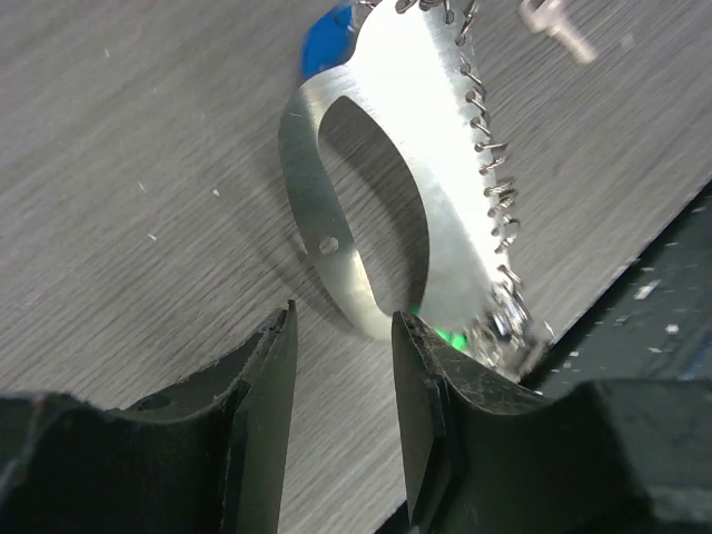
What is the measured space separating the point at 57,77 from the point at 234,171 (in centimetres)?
8.5

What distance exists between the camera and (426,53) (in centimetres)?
14.8

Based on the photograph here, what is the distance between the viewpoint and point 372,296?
0.203m

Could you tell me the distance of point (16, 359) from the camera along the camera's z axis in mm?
180

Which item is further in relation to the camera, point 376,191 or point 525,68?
point 525,68

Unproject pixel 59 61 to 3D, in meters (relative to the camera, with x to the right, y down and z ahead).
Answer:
(-0.130, -0.091, 0.189)

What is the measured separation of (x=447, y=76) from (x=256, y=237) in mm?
107

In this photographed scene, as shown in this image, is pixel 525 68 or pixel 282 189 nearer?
pixel 282 189

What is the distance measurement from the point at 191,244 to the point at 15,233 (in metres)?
0.072

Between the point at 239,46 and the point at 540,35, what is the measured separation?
164 mm

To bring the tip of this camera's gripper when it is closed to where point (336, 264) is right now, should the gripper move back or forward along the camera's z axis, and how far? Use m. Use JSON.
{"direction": "forward", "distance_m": 0.035}

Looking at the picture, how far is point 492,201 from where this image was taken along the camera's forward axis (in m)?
0.182

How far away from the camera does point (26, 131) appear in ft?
0.608

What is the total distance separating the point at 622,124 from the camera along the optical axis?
0.250 meters

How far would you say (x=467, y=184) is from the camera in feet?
0.573

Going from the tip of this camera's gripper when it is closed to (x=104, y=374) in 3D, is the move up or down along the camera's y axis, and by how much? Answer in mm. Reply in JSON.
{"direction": "down", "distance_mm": 27}

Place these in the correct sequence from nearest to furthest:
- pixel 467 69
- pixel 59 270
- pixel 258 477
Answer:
pixel 258 477
pixel 467 69
pixel 59 270

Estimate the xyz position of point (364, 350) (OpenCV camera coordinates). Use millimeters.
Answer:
(4, 39, 212)

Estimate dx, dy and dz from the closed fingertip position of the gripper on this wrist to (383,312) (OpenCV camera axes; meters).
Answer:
(0.016, 0.003, 0.064)

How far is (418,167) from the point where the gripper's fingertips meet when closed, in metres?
0.065

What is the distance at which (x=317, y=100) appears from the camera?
15.3 centimetres

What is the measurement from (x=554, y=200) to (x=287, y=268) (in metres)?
0.149

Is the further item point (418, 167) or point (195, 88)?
point (195, 88)

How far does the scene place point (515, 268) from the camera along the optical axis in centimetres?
23.1

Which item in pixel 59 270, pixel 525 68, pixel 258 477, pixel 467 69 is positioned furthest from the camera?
pixel 525 68

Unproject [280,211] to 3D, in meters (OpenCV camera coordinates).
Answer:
(-0.036, -0.027, 0.206)

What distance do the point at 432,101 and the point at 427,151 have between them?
1.8 cm
